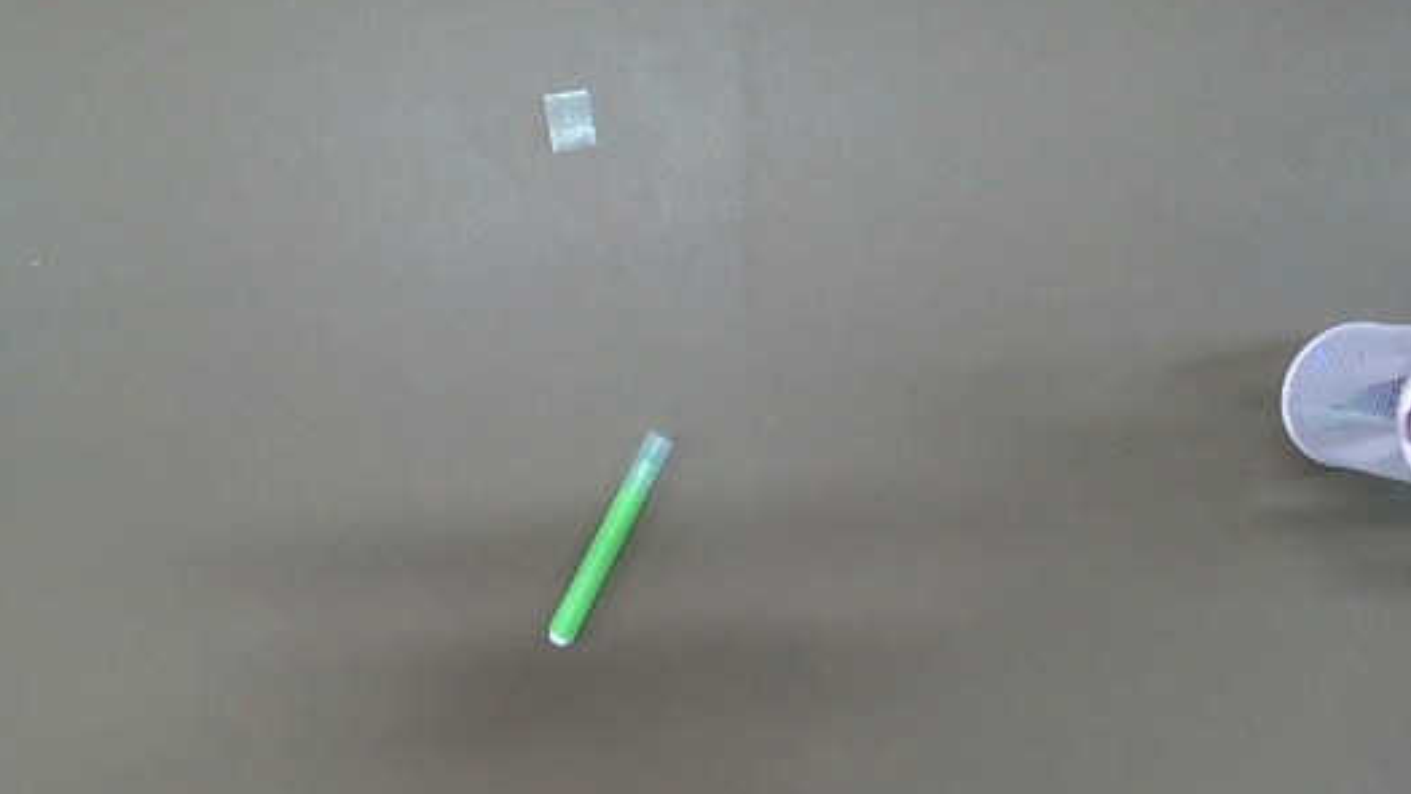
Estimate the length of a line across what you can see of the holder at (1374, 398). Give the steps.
Real size ~ 7.9 cm
Edges: (1366, 323), (1366, 473)
Size in the image = 473 - 323 = 150 px
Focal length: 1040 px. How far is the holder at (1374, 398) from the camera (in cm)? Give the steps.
Distance = focal length * real size / size in the image = 1040 * 7.9 / 150 = 54.8 cm
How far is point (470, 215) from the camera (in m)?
0.562
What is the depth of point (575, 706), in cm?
60.2
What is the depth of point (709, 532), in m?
0.586
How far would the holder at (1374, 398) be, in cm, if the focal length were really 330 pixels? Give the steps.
Distance = focal length * real size / size in the image = 330 * 7.9 / 150 = 17.4 cm
